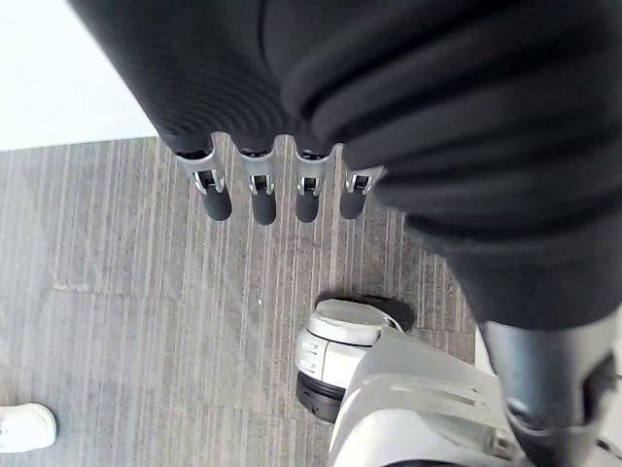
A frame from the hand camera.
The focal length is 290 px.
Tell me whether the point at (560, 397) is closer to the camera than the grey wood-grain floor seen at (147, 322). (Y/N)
Y
